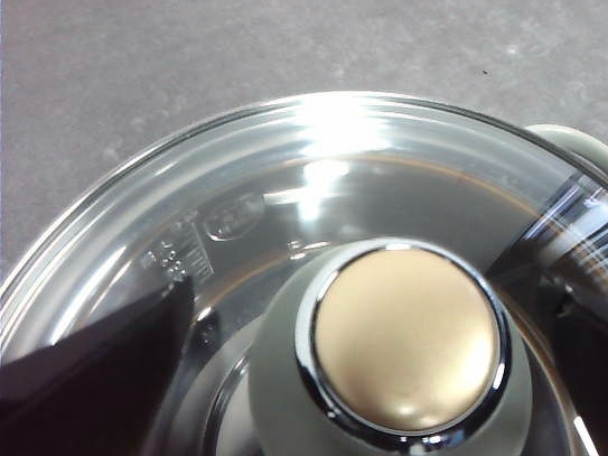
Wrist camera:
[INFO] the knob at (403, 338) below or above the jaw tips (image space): Below.
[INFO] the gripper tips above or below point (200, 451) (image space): Above.
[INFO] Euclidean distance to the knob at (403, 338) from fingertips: 28 millimetres.
